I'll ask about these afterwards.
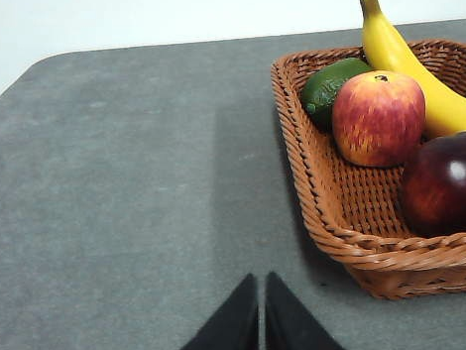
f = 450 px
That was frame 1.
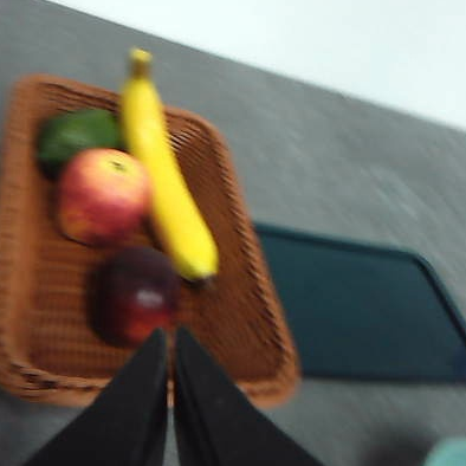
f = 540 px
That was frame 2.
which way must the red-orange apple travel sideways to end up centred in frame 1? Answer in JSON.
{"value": "left"}
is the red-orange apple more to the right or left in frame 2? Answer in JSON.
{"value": "left"}
